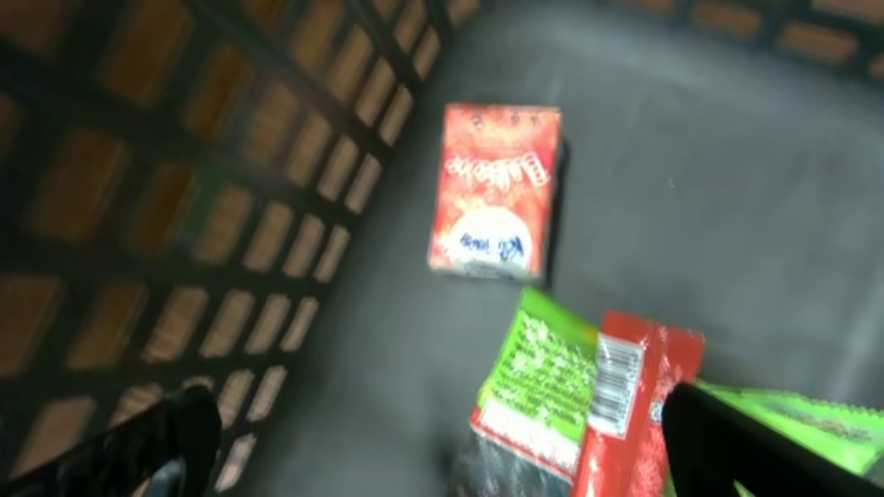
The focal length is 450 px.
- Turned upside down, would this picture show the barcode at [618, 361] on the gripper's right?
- No
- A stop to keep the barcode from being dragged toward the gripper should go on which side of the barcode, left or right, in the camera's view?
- Left
